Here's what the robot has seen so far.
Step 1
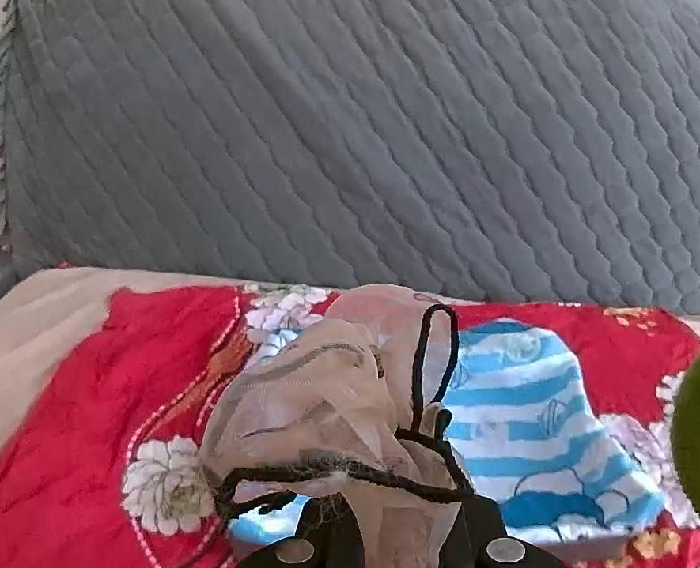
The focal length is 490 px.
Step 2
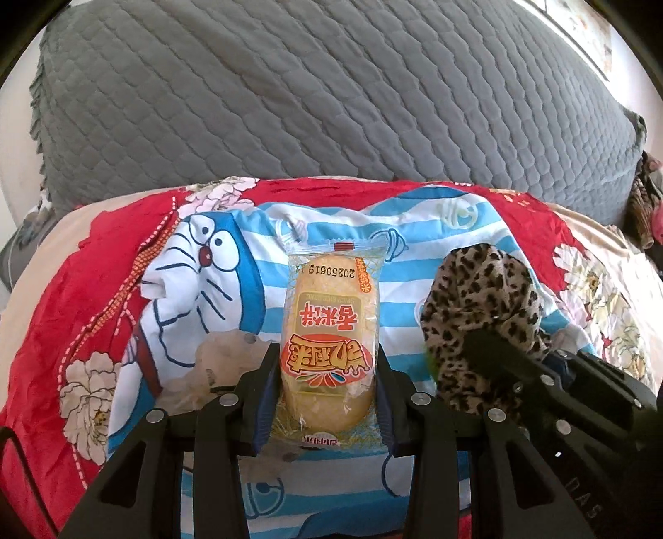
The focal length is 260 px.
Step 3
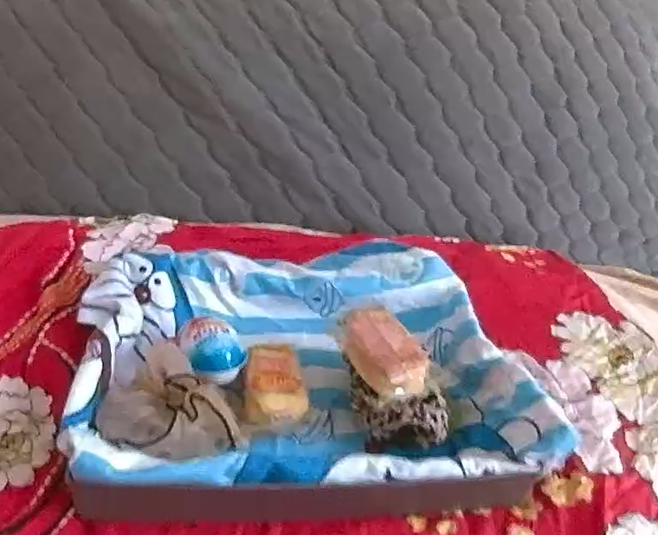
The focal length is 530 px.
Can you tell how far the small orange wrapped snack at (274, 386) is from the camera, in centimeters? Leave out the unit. 35.1
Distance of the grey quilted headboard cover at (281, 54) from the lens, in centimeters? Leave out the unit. 62.5
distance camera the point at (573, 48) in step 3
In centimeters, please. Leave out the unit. 70.0
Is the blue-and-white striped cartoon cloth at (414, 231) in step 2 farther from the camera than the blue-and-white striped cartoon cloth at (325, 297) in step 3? nope
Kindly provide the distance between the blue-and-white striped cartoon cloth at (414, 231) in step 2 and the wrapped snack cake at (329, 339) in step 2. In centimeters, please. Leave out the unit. 14.8
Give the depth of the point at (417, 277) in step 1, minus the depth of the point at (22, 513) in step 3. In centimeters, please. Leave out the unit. 44.9
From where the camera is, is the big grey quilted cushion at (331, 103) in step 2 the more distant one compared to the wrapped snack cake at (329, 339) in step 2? yep
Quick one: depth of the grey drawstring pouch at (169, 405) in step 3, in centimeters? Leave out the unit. 31.0
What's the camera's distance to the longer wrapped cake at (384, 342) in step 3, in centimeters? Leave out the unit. 35.7
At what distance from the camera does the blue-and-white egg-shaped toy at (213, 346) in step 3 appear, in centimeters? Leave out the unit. 35.2
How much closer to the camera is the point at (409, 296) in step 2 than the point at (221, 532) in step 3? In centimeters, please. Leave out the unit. 7.2
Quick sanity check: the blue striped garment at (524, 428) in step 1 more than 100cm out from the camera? nope
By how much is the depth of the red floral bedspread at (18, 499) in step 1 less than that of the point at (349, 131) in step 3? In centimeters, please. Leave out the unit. 37.3
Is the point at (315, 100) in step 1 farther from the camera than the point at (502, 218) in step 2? yep
